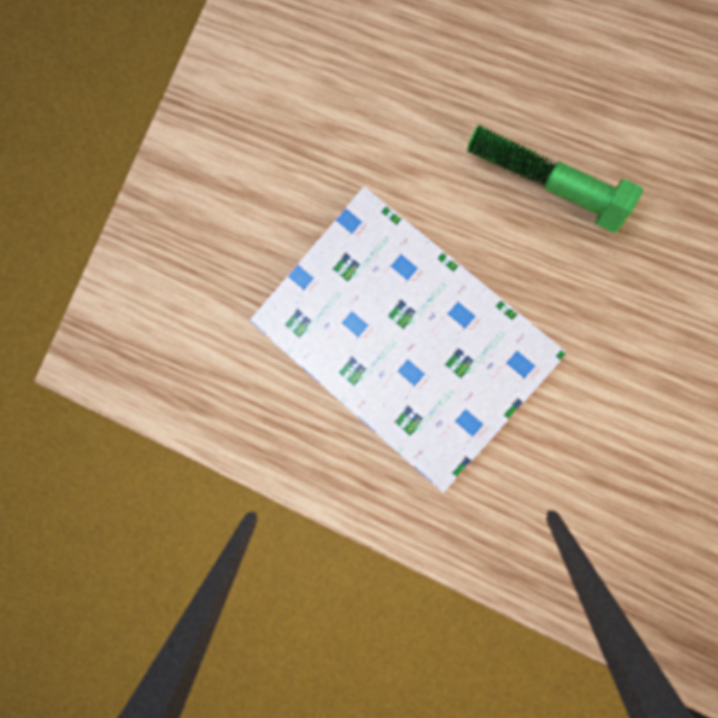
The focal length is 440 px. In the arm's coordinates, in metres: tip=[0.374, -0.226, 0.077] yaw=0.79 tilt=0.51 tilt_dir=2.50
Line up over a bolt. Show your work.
Bolt: pixel (560, 178)
Going straight down, the gripper lands at: (418, 464)
Error right in the image ≈ 0.100 m
Error up in the image ≈ 0.198 m
Image right, in the arm's axes = (cos(yaw), sin(yaw)) = (cos(0.79), sin(0.79)) = (0.704, 0.710)
Image up, in the arm's axes = (-sin(yaw), cos(yaw)) = (-0.710, 0.704)
Move = error right × image right + error up × image up = 0.100 × (0.704, 0.710) + 0.198 × (-0.710, 0.704) = (-0.070, 0.210) m
New position = tip + move = (0.374, -0.226) + (-0.070, 0.210) = (0.304, -0.016) m
Length of the move = √((-0.070)² + 0.210²) = 0.221 m
Lined up to begin with (within 0.02 m)? 0.221 ≥ 0.02, so no
